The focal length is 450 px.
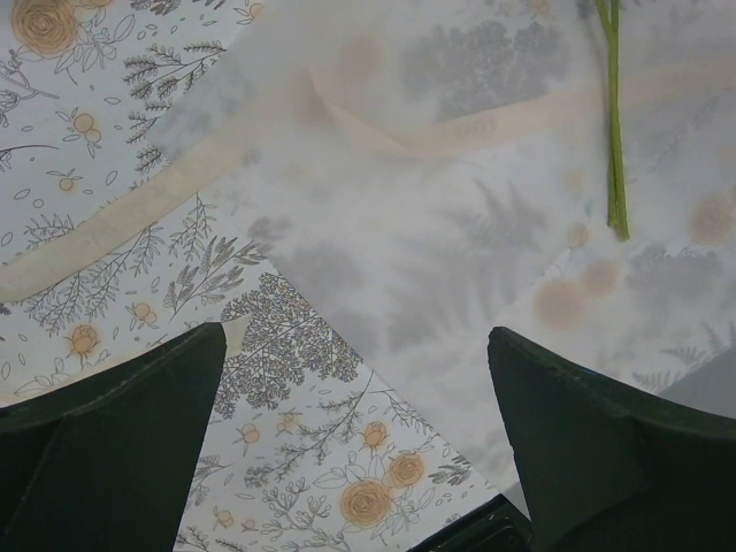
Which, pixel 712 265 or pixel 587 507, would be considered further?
pixel 712 265

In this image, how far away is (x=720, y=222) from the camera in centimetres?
36.3

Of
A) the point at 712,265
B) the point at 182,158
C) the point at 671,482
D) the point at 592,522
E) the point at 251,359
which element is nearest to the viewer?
the point at 671,482

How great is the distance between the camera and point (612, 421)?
0.253ft

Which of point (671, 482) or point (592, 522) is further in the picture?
point (592, 522)

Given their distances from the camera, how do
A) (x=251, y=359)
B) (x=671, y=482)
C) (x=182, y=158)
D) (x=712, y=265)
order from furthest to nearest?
(x=712, y=265)
(x=251, y=359)
(x=182, y=158)
(x=671, y=482)

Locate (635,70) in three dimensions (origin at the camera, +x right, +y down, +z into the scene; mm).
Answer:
(212, -160, 341)

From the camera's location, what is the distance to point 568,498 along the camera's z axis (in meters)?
0.093

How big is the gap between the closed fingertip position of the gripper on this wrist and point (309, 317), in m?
0.184

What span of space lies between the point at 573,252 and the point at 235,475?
1.015 ft

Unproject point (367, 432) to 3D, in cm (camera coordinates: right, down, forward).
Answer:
(0.7, 11.7, 34.5)

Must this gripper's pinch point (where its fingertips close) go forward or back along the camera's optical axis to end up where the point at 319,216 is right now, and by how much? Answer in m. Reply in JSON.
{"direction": "forward", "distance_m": 0.174}

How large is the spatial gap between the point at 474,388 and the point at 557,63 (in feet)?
0.830

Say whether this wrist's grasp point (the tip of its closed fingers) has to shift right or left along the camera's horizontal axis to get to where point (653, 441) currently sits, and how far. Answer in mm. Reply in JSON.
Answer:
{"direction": "right", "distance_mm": 45}

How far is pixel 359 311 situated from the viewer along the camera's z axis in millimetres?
334

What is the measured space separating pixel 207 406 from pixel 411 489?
0.268m

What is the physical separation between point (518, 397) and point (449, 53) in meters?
0.281

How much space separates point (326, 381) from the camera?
1.103 ft

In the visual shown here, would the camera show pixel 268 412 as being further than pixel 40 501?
Yes

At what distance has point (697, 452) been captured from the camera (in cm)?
5.8

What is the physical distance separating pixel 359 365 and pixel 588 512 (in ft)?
0.845

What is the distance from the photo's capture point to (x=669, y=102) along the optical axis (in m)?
0.347

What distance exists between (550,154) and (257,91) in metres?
0.220

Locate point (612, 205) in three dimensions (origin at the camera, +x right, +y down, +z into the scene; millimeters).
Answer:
(198, -58, 349)

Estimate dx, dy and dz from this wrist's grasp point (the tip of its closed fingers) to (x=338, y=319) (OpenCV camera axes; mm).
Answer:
(-14, 11, 183)

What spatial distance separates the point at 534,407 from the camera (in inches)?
4.37

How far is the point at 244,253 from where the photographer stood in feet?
1.048
